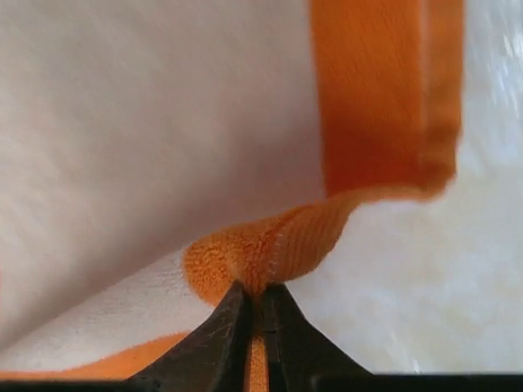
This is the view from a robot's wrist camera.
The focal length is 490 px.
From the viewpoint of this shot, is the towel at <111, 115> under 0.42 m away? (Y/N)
Y
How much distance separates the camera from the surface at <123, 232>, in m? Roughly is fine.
about 0.24 m
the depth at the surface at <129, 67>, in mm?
about 201 mm
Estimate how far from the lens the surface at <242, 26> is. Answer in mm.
about 184 mm
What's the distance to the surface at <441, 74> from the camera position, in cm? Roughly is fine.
about 18 cm
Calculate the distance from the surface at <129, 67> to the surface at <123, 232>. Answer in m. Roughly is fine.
about 0.08 m
